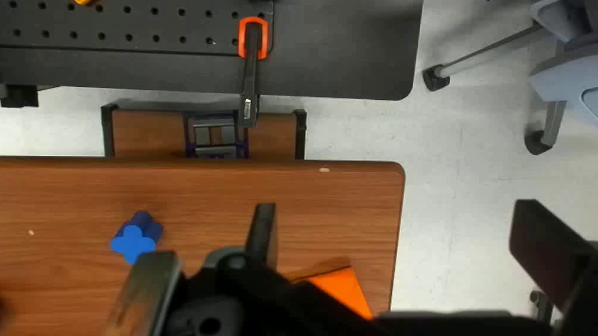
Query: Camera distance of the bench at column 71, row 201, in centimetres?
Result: about 47.3 cm
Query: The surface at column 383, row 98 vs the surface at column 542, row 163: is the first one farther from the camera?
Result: no
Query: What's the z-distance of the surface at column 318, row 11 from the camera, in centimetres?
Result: about 44.7 cm
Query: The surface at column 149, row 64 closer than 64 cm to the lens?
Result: yes
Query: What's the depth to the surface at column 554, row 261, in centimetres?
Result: about 12.9 cm
